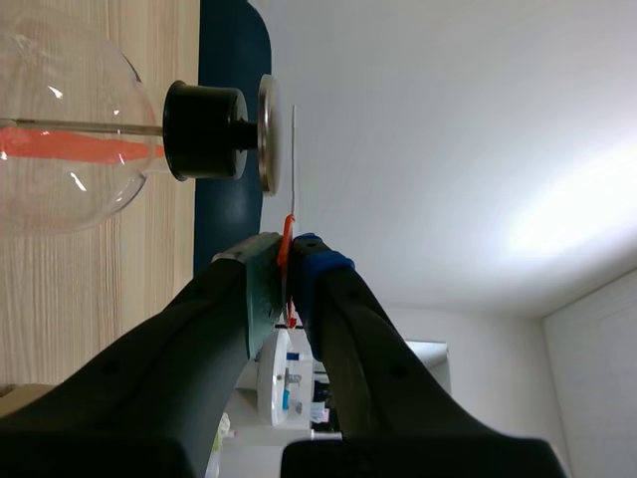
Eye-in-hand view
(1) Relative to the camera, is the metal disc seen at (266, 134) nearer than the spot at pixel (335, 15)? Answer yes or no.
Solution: Yes.
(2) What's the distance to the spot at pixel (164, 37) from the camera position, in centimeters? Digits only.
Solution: 40.4
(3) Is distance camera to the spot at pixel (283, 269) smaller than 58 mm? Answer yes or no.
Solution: No.
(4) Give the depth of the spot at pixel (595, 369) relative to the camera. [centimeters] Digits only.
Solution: 200.0
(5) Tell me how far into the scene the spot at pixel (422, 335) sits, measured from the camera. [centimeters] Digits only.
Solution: 245.9
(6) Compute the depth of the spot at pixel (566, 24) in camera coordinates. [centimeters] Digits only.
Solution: 88.3
